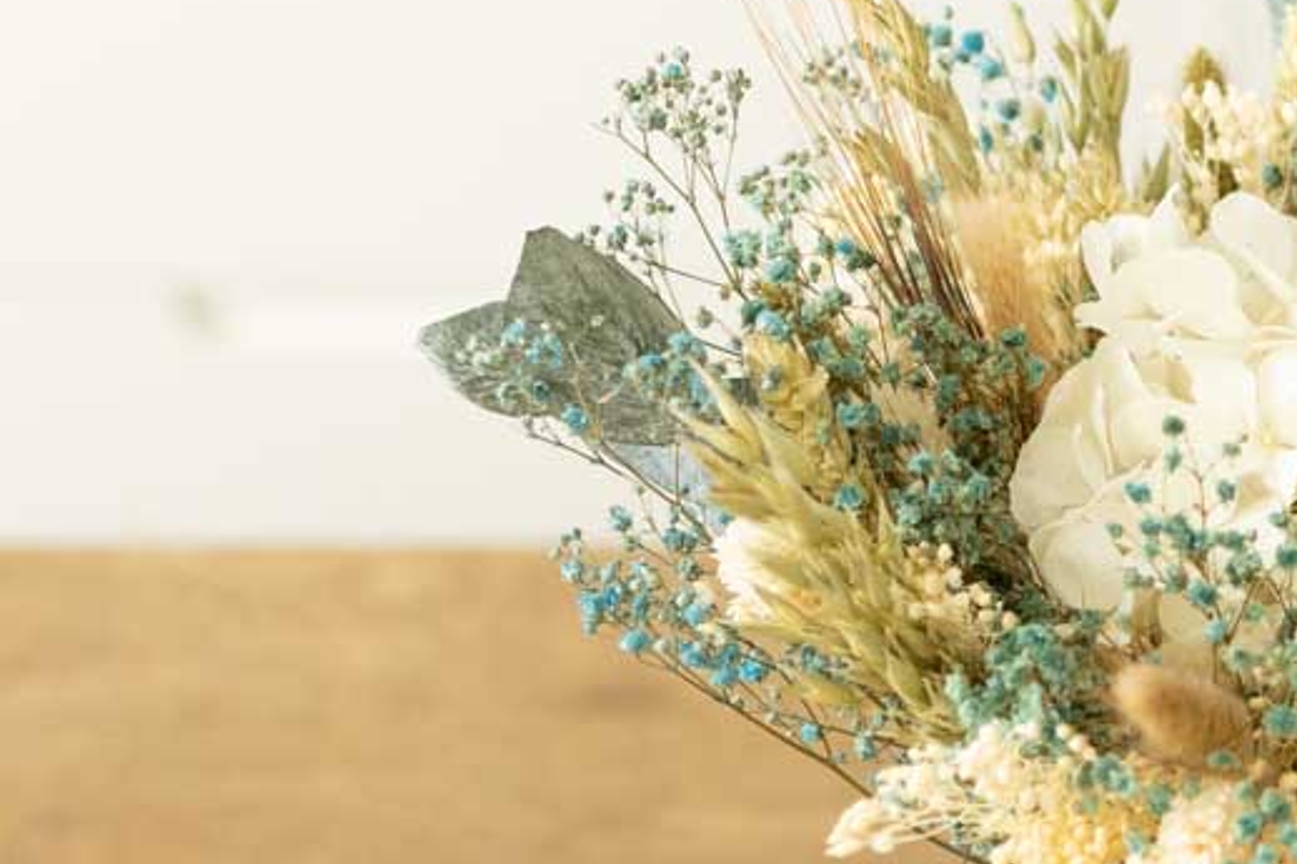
How far into the scene is the blue-green dried leaf at column 577, row 334, counting from the camera in millimetres? Return JSON.
=> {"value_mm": 968}
What's the depth of the dried flower bouquet at column 1230, row 457 in this frame in millimetres? Return JSON.
=> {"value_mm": 930}
closer to camera: pixel column 887, row 654 or pixel column 118, row 667? Return JSON.
=> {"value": "pixel column 887, row 654"}
depth from camera for the white hydrangea flower at column 1220, row 391
Give it in millimetres. Return JSON.
=> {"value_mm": 935}
What's the camera depth reading for pixel column 1265, row 777 in millimetres? Return JSON.
=> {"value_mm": 944}
Is pixel column 672, row 396 more than 2100 millimetres from where the picture was taken? Return JSON.
=> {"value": false}
Straight-line distance, pixel column 118, row 667 to the dried flower bouquet at column 1230, row 457 in millimetres? Return JSON.
=> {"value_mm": 742}
